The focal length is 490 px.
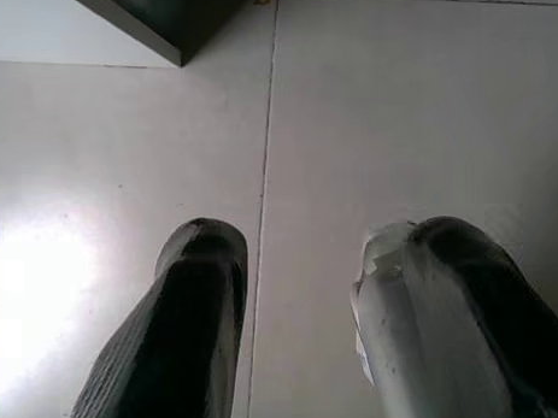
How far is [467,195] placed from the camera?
556mm

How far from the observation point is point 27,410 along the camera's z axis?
2.292ft

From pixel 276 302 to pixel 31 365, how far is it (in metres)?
0.367

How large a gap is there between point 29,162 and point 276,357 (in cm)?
41.1

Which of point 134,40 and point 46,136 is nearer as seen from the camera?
point 134,40

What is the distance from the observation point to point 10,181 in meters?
0.662

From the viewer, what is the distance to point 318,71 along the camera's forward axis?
0.571 metres

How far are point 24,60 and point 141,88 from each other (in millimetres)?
160

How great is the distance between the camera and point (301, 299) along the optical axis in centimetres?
60.5

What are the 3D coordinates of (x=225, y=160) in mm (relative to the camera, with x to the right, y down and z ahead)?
(-64, -58, 601)

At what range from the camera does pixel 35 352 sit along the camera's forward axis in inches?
27.05

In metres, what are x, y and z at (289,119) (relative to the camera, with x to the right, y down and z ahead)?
(0.013, -0.105, 0.581)

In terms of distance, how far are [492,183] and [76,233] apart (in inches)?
20.58

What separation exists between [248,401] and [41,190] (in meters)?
0.387

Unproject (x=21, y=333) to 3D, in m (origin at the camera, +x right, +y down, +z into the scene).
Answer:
(-0.359, 0.173, 0.687)

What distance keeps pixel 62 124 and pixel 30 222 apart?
0.139 m

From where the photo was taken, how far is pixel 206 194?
611 mm

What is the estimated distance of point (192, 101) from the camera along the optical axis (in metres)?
0.606

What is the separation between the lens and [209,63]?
594mm

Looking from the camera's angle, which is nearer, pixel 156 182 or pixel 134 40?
pixel 134 40
